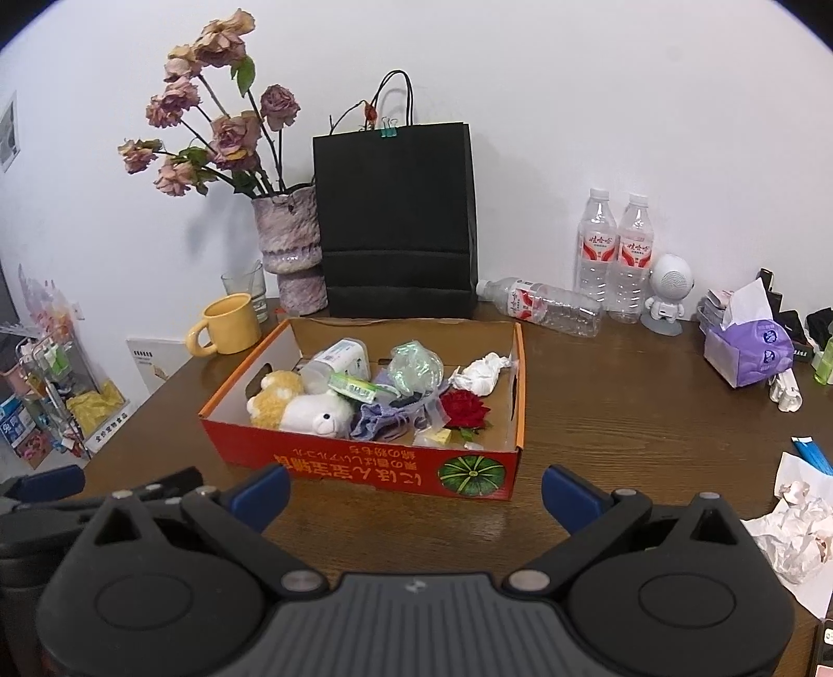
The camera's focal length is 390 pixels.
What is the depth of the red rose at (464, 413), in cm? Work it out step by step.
Actual size ≈ 4.1 cm
Opposite edges: (463, 427), (466, 390)
Size in the image = √((466 − 463)² + (427 − 390)²) = 37 px
Distance = focal length × actual size ÷ size in the image = 390 × 4.1 ÷ 37 = 43.2 cm
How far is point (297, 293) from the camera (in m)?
0.698
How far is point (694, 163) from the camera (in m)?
0.456
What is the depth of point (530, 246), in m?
0.642
